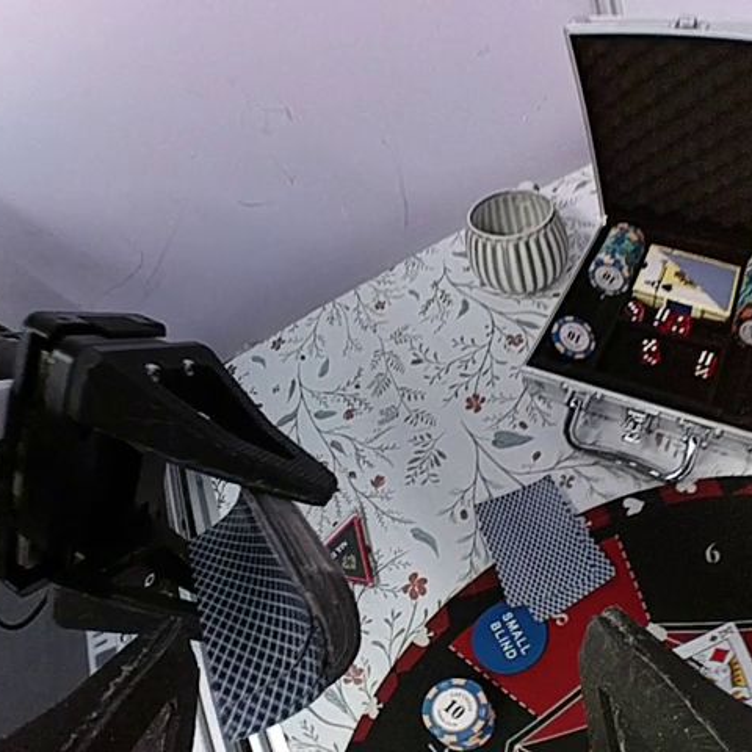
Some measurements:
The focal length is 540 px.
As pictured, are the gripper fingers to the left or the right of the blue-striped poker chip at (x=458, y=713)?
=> left
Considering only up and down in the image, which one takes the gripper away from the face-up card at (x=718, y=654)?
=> up
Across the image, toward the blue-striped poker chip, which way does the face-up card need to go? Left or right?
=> left
